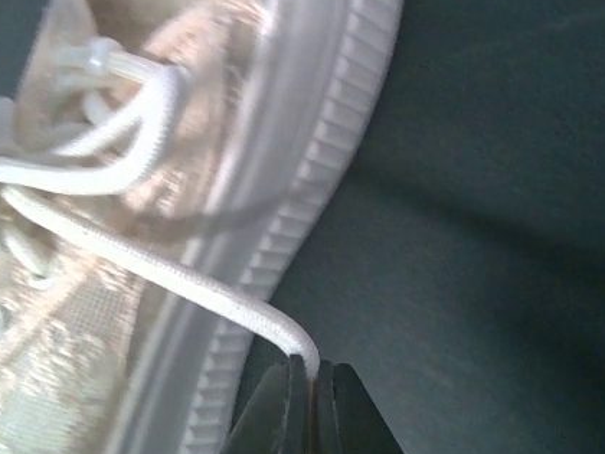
Would you say the spot at pixel x=179, y=323 lies more than 8 cm from where the camera is? (yes/no)
Yes.
Distance of the spot at pixel x=111, y=412 from the lens (centimeters)? Reply in plain English.
The camera is 11.9 cm from the spot at pixel x=111, y=412.
So how far is the spot at pixel x=97, y=77 from the spot at pixel x=179, y=323 (centimeters)? Reply in plain English.
roughly 5.8 cm
The spot at pixel x=499, y=342 — depth (centimeters)? Reply in plain English.
About 12.5 cm from the camera.
Please report the distance between the lens and the spot at pixel x=236, y=126. Report lengths in centimeters. Reply in plain English.
Depth: 11.5 cm.
How far from the camera would you say the spot at pixel x=569, y=317 is (centimeters)? Reply in plain English.
Roughly 11.8 cm from the viewpoint.
In this picture, how far from the camera is the spot at pixel x=97, y=77 (centimeters)? Reply in plain English.
I'd say 12.4 cm.
How far is the spot at pixel x=483, y=195 located from the spot at pixel x=111, y=412 (centimeters)? Reply in plain English.
Roughly 9.4 cm in a straight line.
